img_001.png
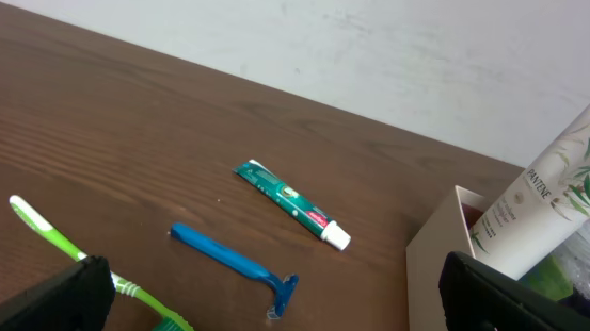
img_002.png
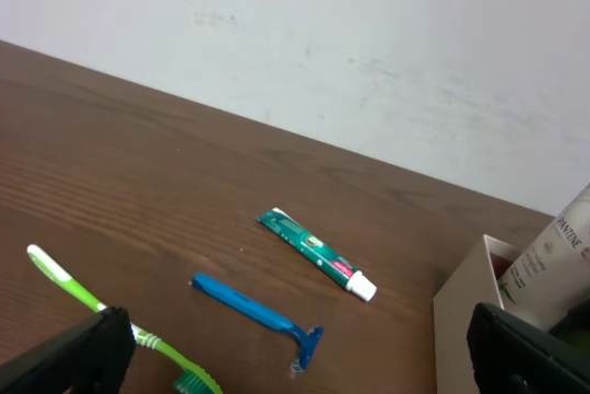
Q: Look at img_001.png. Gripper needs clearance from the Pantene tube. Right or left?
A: left
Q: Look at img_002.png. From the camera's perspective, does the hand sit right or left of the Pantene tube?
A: left
